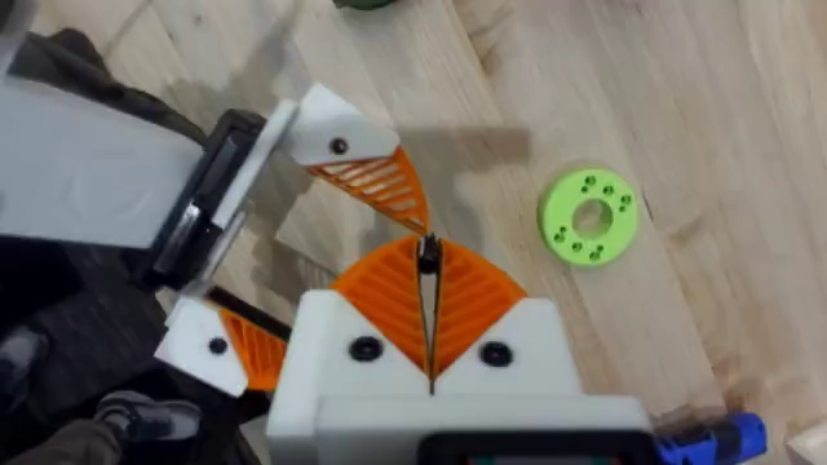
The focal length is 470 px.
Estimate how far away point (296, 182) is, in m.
0.422
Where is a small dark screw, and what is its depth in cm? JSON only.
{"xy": [366, 346], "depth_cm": 14.1}
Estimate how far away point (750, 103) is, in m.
0.434
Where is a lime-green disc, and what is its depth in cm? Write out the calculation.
Pixel: (592, 187)
Edge pixels: (539, 217), (636, 217)
Size in pixels = 636 - 539 = 97 px
Real size: about 8.8 cm
Depth = focal length * real size / size in pixels = 470 * 8.8 / 97 = 42.6 cm
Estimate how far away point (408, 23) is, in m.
0.404
